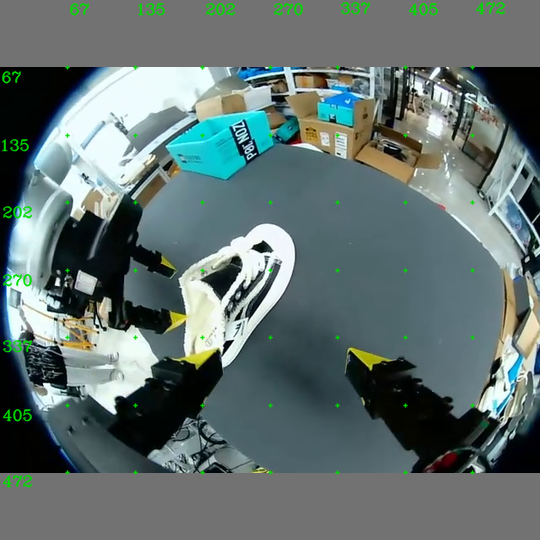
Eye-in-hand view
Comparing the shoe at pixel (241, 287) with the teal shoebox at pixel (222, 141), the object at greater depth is the teal shoebox.
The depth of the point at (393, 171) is 96.1 cm.
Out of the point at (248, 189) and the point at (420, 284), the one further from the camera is the point at (248, 189).
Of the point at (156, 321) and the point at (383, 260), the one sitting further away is the point at (383, 260).
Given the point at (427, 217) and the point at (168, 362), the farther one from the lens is the point at (427, 217).
